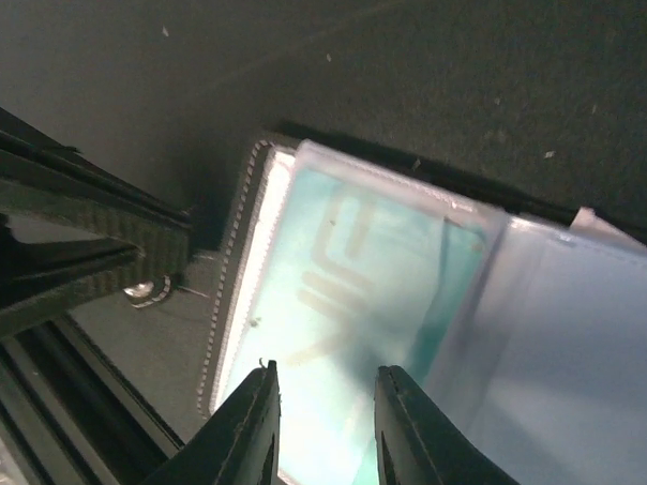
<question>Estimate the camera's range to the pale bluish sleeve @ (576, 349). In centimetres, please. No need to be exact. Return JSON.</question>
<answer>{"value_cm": 9}</answer>
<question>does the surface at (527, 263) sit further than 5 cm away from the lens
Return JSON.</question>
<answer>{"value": true}</answer>
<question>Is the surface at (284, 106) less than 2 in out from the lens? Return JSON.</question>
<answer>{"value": false}</answer>
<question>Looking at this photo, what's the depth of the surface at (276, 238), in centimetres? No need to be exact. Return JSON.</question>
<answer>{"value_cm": 12}</answer>
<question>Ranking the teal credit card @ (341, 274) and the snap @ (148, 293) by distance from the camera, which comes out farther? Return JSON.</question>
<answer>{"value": "snap"}</answer>
